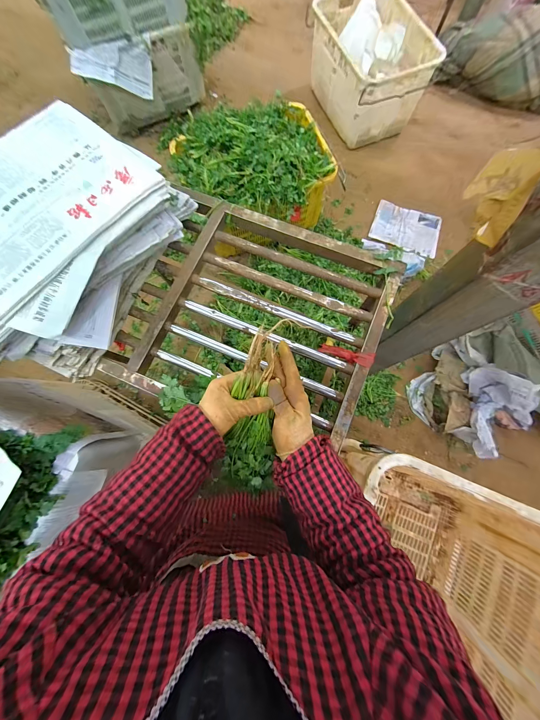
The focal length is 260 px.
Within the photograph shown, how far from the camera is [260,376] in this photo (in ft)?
1.26

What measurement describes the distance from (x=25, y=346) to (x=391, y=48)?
2447 mm

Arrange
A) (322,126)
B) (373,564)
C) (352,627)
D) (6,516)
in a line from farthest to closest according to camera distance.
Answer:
(322,126), (6,516), (373,564), (352,627)

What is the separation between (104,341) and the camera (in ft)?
1.61

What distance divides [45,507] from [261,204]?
1221mm

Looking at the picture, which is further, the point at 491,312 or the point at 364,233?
the point at 364,233

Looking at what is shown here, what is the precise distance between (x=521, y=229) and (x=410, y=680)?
446 mm

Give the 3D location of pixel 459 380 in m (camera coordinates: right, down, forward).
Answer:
(0.991, 0.109, 1.338)

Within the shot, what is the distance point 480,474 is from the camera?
1.46 m

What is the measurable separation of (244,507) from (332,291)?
115.0cm

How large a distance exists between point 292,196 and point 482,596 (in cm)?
152.4

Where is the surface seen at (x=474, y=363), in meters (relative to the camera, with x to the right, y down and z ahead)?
(1.011, 0.018, 1.268)

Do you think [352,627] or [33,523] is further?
[33,523]

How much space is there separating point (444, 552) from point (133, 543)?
106.0 centimetres

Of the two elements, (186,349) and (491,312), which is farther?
(186,349)

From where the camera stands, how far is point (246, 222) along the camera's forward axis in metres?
0.60

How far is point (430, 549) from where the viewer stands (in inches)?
34.90

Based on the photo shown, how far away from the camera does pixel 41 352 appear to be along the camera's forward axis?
1.515 ft

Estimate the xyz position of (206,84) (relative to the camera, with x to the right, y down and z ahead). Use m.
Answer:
(-0.483, -2.109, 1.961)

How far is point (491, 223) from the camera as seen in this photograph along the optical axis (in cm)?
33.2

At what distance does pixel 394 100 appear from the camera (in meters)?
1.48

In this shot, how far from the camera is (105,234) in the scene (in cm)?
44.3

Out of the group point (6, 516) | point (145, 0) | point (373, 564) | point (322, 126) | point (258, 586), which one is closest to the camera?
point (258, 586)
